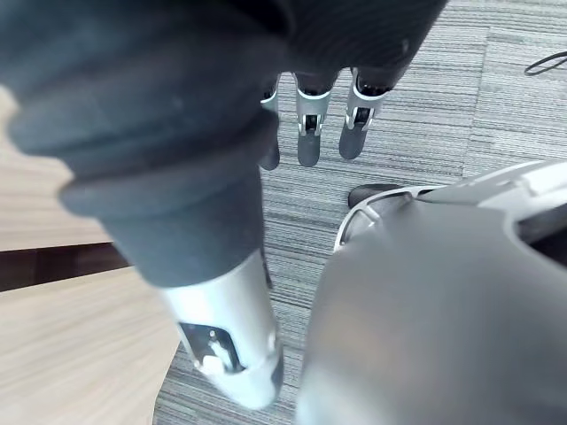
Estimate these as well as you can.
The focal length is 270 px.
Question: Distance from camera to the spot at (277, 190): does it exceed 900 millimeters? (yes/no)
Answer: No.

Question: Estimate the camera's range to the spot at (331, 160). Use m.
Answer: Approximately 0.584 meters.

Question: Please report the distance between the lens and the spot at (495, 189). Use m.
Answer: Approximately 0.175 meters.

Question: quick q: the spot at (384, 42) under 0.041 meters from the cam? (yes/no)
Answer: No.

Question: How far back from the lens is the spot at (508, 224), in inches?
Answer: Approximately 5.3 inches.

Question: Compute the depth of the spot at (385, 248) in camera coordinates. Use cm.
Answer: Approximately 17.2 centimeters.

